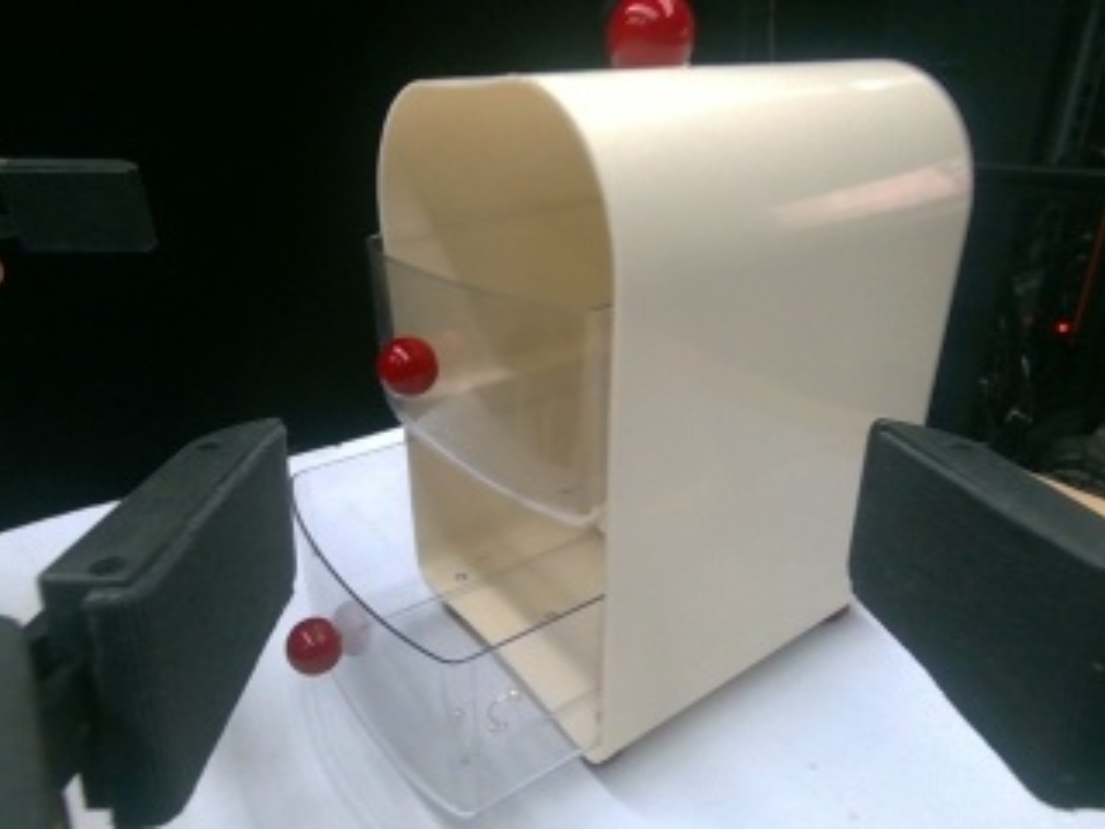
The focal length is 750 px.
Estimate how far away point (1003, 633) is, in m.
0.072
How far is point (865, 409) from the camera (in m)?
0.249
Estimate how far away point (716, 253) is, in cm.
18.7
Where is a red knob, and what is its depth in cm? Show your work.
Location: (637, 50)
Endpoints: (609, 34), (692, 34)
Apparent span = 692 - 609 = 83 px
Physical span ≈ 2.5 cm
Distance from the camera = focal length * physical span / apparent span = 750 * 2.5 / 83 = 22.6 cm
